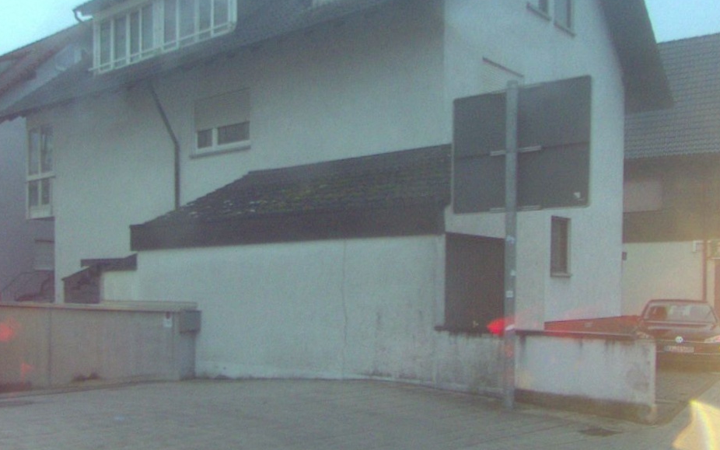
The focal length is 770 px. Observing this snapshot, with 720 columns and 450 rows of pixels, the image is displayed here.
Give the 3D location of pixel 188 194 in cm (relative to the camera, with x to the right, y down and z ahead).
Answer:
(-418, -75, 1869)

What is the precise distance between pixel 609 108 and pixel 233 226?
12.4 metres

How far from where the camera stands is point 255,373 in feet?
42.6

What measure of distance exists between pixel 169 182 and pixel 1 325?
5.37m

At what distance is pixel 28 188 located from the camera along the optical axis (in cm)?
2275

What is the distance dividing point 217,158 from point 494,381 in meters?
9.74

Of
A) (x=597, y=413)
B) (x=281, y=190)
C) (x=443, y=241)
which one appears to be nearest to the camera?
(x=597, y=413)

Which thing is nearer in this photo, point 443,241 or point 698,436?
point 698,436

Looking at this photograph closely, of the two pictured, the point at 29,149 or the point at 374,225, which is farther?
the point at 29,149

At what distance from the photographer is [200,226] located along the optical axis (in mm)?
13737

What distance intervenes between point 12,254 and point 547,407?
896 inches

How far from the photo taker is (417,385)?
36.7ft

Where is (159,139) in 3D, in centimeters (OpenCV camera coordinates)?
(-509, -215, 1943)

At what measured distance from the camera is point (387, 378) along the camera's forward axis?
11.5 meters

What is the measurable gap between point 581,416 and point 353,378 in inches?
130

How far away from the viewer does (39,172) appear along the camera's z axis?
73.9ft

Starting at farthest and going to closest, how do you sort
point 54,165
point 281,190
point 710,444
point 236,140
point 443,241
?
point 54,165 → point 236,140 → point 281,190 → point 443,241 → point 710,444

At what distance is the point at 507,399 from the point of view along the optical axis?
10171 millimetres

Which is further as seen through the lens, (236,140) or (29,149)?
(29,149)

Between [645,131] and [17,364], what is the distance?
80.0ft

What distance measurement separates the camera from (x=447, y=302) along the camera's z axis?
37.7ft

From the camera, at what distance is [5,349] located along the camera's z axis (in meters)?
16.8

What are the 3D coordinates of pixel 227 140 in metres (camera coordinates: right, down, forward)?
(-3.14, -1.95, 18.30)
